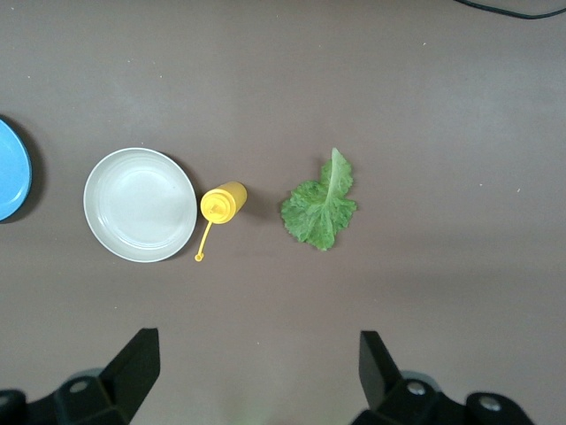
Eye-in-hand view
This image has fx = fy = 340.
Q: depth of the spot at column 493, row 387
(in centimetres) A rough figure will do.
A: 64 centimetres.
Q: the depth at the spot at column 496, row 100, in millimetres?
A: 553 millimetres.
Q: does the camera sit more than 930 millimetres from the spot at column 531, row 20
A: Nope.
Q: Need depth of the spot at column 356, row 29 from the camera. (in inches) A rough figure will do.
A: 21 inches.
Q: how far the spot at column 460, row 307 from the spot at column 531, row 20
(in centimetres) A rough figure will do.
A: 48 centimetres.
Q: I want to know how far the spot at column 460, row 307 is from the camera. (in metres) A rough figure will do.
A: 0.62 metres.
